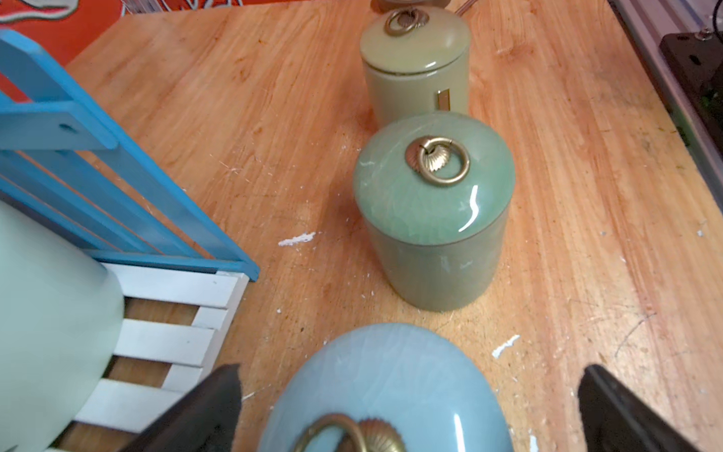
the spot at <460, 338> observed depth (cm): 20
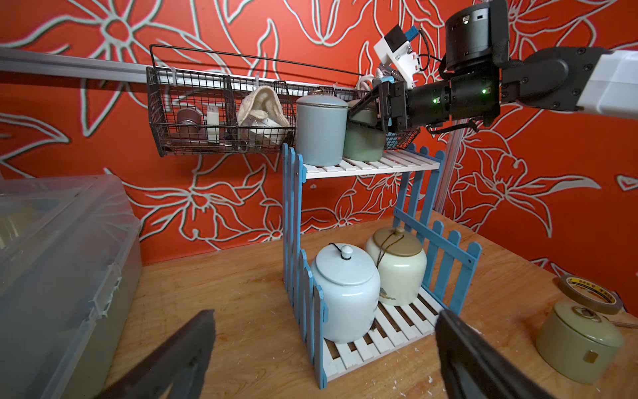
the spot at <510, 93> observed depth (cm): 27
